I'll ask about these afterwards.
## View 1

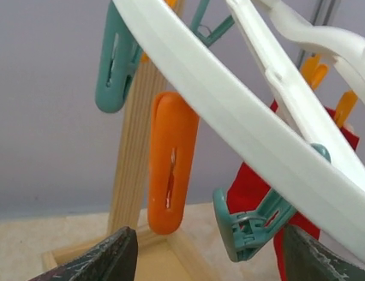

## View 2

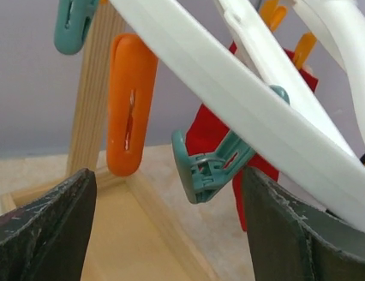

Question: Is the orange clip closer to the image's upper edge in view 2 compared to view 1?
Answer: yes

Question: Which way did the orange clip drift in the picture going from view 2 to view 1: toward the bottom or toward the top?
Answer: toward the bottom

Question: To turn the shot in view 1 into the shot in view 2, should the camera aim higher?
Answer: no

